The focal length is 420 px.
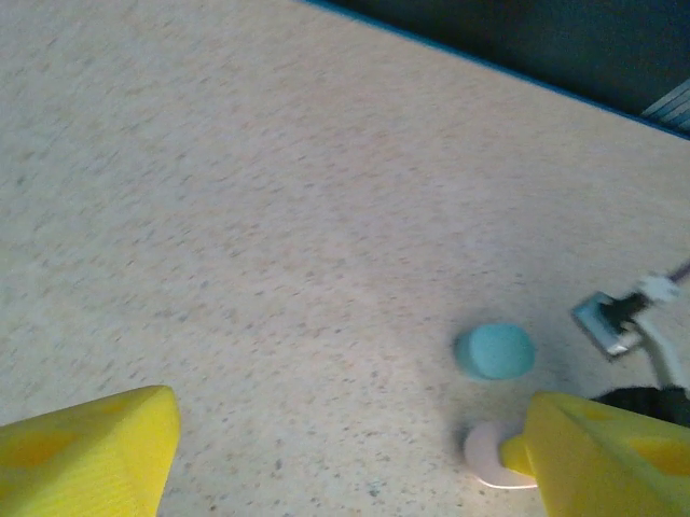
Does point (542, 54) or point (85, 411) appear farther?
point (542, 54)

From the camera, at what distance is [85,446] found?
66mm

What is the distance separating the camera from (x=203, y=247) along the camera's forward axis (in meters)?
0.282

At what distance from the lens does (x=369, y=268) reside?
1.057 feet

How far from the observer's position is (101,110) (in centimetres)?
29.1

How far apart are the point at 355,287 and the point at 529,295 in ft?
0.551

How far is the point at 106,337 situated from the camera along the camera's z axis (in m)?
0.242

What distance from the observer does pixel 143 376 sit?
24.1 centimetres

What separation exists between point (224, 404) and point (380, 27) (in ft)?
1.319

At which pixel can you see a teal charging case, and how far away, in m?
[495, 351], 0.304 m

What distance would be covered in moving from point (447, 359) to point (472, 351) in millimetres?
24

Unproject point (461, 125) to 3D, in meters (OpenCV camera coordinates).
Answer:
(0.118, -0.134, 0.422)

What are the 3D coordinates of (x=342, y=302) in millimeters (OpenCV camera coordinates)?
(-2, 32, 304)

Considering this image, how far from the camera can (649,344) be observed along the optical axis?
0.827 feet

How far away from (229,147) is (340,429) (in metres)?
0.217

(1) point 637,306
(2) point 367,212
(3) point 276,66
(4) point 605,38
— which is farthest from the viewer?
(4) point 605,38

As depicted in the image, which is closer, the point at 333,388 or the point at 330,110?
the point at 333,388

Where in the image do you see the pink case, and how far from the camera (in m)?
[487, 458], 0.276 m

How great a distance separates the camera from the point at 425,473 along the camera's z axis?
0.916 feet
